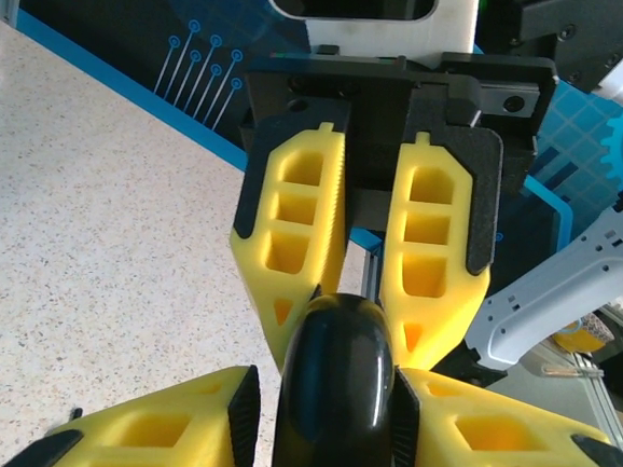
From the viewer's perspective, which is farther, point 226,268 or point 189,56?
point 189,56

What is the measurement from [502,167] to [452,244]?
56 millimetres

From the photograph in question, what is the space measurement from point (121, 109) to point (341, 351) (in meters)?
0.644

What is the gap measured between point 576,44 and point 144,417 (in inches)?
8.08

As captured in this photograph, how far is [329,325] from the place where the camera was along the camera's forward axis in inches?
3.12

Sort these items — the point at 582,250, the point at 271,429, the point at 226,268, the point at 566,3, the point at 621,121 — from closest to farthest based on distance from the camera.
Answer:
1. the point at 566,3
2. the point at 582,250
3. the point at 271,429
4. the point at 226,268
5. the point at 621,121

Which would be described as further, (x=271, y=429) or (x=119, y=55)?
(x=119, y=55)

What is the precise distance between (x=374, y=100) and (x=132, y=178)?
484 mm

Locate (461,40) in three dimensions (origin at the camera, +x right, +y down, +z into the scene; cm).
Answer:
(4.5, -5.7, 12.3)

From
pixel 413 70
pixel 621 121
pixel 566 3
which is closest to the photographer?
pixel 413 70

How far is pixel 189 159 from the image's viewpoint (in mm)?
627

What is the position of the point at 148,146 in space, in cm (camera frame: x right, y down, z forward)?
(-23.1, -12.4, 59.8)

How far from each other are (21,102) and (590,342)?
42.02 inches

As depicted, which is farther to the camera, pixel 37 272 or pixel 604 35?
pixel 37 272

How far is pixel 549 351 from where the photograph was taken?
0.836 metres

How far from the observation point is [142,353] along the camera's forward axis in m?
0.403

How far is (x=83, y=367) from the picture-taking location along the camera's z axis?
36.7cm

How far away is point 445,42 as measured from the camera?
0.408ft

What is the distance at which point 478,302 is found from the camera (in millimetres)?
100

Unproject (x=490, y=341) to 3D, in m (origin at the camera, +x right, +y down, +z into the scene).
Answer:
(0.185, 0.111, 0.426)

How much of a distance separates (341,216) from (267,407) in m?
0.363

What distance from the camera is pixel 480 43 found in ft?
0.668

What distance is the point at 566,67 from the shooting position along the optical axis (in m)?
0.184
